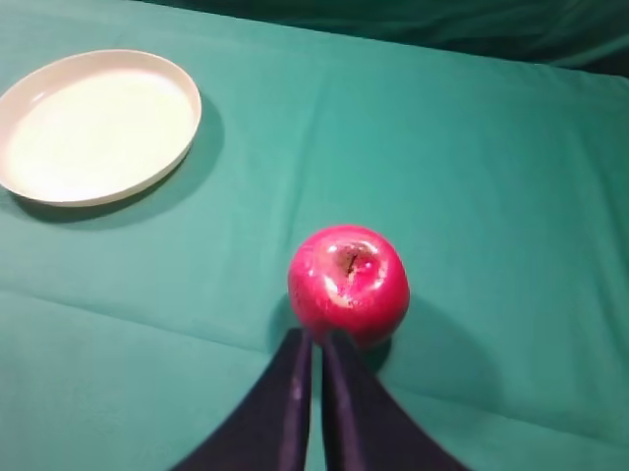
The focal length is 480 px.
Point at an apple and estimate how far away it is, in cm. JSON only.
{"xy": [348, 285], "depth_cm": 28.3}
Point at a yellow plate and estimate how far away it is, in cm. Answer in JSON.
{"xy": [93, 126], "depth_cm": 44.6}
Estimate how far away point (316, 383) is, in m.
0.316
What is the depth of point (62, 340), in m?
0.336
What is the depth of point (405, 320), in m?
0.341
